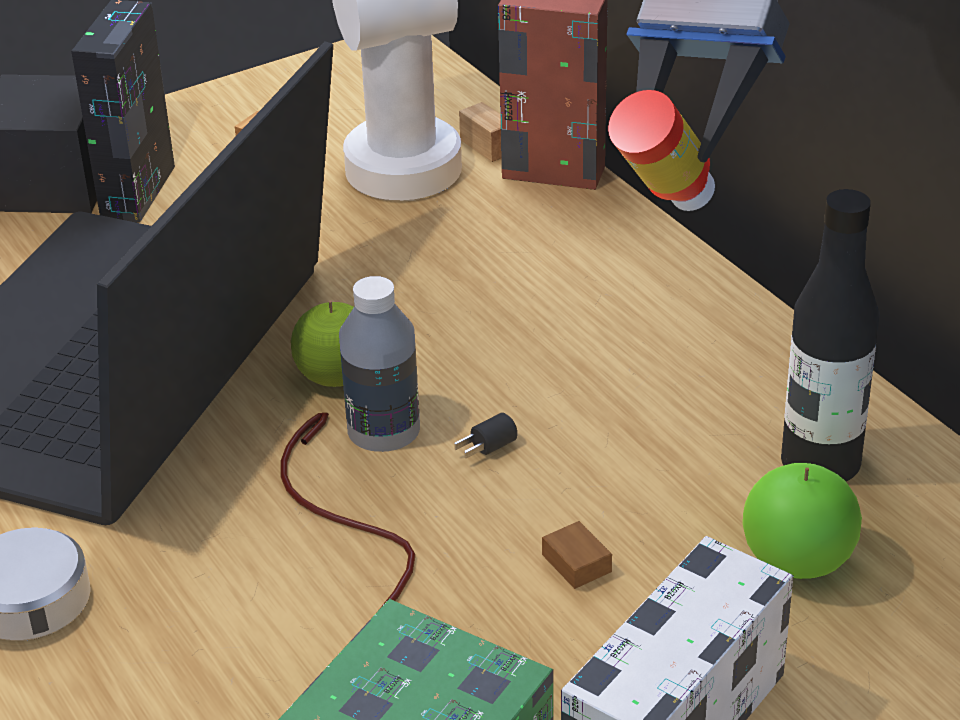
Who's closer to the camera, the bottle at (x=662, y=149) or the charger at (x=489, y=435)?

The bottle.

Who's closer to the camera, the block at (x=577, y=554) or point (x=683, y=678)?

Point (x=683, y=678).

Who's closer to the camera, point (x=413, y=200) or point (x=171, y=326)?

Point (x=171, y=326).

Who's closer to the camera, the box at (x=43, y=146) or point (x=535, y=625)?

Point (x=535, y=625).

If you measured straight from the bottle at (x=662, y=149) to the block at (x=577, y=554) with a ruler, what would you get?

0.3 m.

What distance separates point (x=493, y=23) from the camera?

2.0 m.

